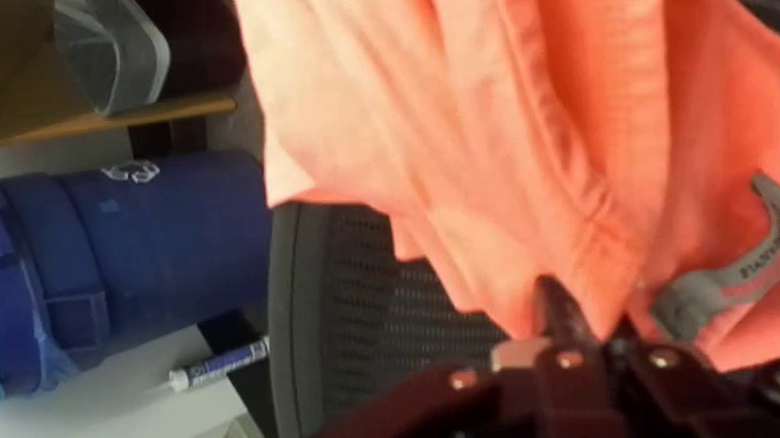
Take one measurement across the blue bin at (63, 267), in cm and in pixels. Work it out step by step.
True span ≈ 45.0 cm
Opposite edges: (77, 173), (97, 363)
Apparent span = √((97 − 77)² + (363 − 173)²) = 191 px
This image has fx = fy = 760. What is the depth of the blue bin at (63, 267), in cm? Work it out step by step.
Distance = focal length × true span ÷ apparent span = 760 × 45.0 ÷ 191 = 179.1 cm
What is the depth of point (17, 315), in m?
1.602
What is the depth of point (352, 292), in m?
0.318
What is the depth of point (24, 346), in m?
1.619
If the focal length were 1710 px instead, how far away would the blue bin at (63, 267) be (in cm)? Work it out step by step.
Distance = focal length × true span ÷ apparent span = 1710 × 45.0 ÷ 191 = 402.9 cm
